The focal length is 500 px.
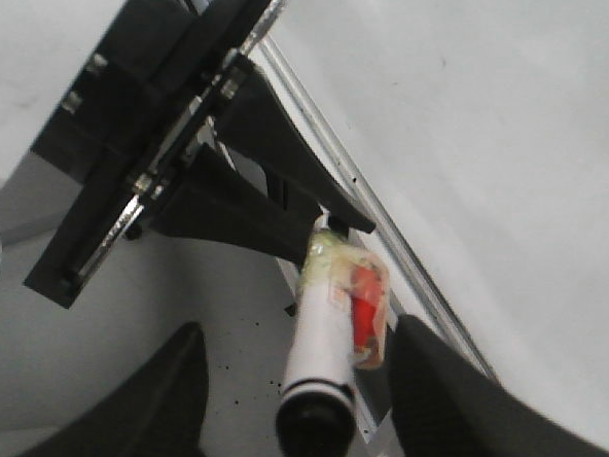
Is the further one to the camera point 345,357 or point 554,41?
point 554,41

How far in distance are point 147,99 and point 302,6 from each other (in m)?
0.231

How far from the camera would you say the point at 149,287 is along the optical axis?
121.2 cm

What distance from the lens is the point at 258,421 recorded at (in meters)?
1.044

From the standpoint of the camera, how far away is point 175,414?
0.087 m

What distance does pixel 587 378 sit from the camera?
206 mm

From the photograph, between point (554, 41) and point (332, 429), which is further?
point (554, 41)

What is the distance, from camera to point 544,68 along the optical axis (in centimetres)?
16.9

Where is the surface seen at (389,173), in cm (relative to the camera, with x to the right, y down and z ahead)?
(5.1, -3.3, 30.4)

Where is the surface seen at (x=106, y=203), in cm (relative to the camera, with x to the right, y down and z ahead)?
(-6.2, -0.8, 15.9)

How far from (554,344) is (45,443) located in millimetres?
205

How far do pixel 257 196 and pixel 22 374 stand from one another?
1.122m

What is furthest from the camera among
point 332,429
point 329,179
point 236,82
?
point 329,179

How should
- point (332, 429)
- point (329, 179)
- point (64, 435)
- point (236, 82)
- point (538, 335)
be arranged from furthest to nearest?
1. point (538, 335)
2. point (329, 179)
3. point (236, 82)
4. point (332, 429)
5. point (64, 435)

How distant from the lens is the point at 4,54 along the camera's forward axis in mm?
80

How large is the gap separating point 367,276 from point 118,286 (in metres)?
1.170

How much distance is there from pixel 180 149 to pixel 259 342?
1.024 m

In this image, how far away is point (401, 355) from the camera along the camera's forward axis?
0.347ft

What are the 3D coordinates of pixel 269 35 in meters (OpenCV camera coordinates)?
(-0.030, -0.166, 0.431)

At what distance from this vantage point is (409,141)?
26.6 cm

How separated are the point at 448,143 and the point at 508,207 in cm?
4.3

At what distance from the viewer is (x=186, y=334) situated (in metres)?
0.103

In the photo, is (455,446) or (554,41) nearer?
(455,446)
